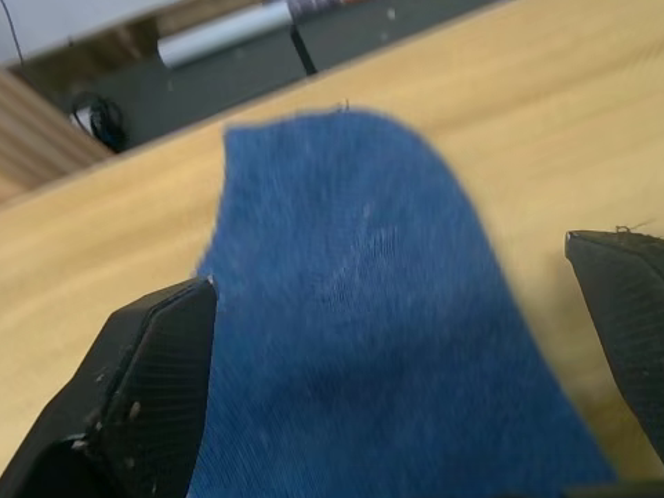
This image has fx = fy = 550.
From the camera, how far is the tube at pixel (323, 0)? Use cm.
Roughly 100 centimeters.
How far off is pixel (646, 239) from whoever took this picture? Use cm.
Roughly 9 centimeters.
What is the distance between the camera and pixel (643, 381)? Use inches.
Roughly 3 inches.
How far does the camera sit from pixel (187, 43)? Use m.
Roughly 1.03 meters.
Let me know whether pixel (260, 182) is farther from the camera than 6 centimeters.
Yes.
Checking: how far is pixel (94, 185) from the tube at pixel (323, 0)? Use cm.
Roughly 93 centimeters.
